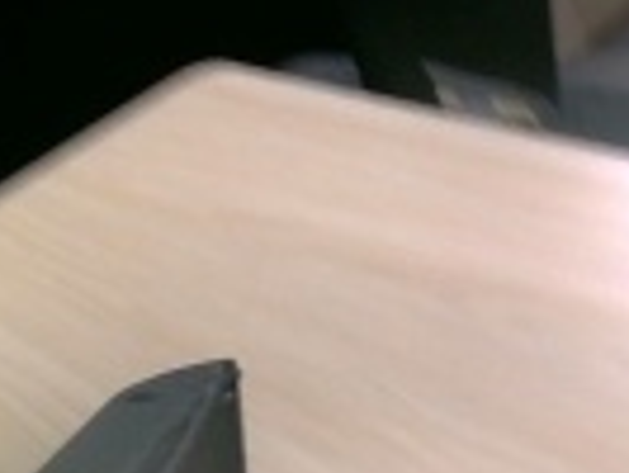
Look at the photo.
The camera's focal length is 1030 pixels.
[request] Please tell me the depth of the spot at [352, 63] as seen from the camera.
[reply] 192.6 cm
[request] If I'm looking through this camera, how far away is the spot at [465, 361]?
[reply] 37.6 cm
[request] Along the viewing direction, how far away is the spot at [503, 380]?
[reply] 36.1 cm
